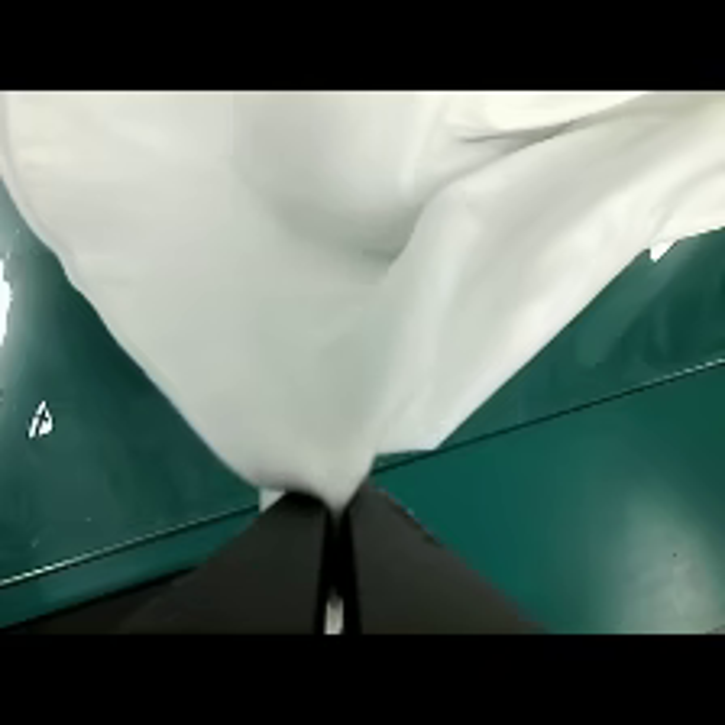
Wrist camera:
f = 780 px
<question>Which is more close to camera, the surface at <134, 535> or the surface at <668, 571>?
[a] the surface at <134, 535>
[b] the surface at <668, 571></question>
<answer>a</answer>
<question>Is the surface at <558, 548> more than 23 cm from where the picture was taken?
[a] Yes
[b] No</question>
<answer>a</answer>
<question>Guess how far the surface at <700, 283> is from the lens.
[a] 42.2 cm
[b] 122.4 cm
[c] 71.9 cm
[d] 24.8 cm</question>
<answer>a</answer>
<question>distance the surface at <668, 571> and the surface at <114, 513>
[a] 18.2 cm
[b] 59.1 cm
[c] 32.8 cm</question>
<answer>c</answer>
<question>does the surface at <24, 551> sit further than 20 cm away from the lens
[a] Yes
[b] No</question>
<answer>a</answer>
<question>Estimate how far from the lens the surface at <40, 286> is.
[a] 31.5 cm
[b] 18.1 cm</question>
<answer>a</answer>
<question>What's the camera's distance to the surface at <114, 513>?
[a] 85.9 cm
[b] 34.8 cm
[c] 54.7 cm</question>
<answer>b</answer>
